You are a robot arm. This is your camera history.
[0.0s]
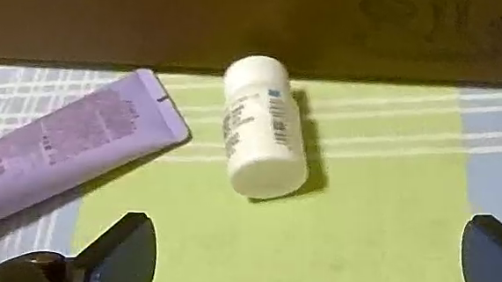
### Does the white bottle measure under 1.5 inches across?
yes

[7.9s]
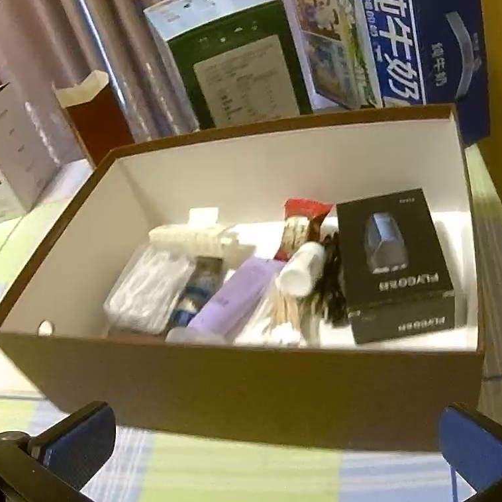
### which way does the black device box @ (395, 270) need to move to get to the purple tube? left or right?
left

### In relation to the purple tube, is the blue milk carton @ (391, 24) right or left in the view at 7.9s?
right

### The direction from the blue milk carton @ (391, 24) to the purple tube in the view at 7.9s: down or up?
down

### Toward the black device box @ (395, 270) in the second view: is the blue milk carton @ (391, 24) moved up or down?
down

